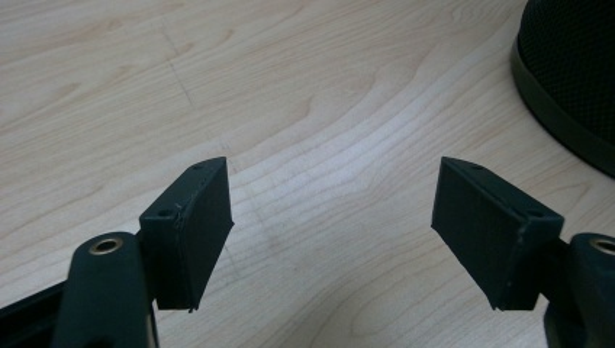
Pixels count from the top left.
Point x=222, y=279 sits 14.8 centimetres from the camera.
In this image, the depth of point x=44, y=50 is roughly 23.6 centimetres.
Point x=187, y=151 appears at a camera distance of 18.6 centimetres.
Relative to the camera, point x=256, y=76 sits at a depth of 21.9 centimetres.
From the camera's viewpoint, the closer of point x=480, y=316 and point x=196, y=112 is point x=480, y=316.
In this image, the depth of point x=113, y=112 is roughly 20.3 centimetres.
